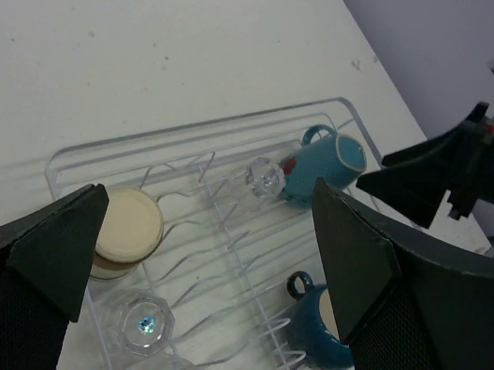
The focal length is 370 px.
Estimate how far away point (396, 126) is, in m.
0.75
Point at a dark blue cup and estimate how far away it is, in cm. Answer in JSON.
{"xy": [307, 333], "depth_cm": 37.8}
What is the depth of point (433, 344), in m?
0.07
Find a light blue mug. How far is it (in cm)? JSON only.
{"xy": [336, 159], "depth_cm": 43.3}
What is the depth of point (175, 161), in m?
0.47
